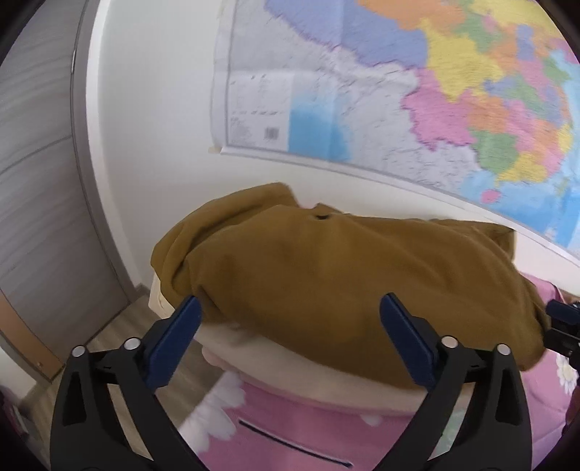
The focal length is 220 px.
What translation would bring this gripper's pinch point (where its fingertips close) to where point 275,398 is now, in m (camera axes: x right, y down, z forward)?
(-0.015, 0.125, 0.045)

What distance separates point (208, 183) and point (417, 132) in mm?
473

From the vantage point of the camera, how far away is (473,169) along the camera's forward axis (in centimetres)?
25.4

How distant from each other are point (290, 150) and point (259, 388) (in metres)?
0.376

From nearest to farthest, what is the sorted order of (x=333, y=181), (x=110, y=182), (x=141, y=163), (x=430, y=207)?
1. (x=430, y=207)
2. (x=333, y=181)
3. (x=141, y=163)
4. (x=110, y=182)

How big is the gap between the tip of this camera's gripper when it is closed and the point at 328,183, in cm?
29.9

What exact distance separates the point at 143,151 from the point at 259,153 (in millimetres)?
476

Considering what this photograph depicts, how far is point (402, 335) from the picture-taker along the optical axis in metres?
0.076

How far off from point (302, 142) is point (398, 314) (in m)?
0.355

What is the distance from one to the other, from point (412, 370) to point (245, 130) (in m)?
0.454

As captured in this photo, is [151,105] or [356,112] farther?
[151,105]

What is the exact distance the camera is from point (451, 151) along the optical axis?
264 millimetres

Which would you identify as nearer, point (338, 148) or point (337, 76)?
point (337, 76)

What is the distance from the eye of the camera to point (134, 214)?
81.2cm

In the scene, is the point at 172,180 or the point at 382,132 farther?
the point at 172,180

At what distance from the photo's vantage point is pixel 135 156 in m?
0.625

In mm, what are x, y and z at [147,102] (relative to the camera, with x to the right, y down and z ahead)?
(-427, -396, 477)

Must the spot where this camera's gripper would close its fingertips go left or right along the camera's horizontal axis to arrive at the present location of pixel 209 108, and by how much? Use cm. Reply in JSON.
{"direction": "left", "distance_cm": 17.8}

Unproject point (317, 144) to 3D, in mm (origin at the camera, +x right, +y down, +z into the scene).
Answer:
(47, -158, 365)

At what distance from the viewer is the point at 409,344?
7.0 cm

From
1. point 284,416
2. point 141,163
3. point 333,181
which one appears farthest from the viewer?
point 141,163

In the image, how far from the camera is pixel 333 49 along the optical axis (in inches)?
10.20

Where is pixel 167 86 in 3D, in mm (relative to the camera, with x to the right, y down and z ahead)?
(-322, -390, 420)

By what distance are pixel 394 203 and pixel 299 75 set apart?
274 millimetres

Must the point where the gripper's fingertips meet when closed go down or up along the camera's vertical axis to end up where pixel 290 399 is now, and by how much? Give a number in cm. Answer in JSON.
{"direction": "down", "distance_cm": 12.2}

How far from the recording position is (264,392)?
0.179 m

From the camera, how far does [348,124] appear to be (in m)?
0.322
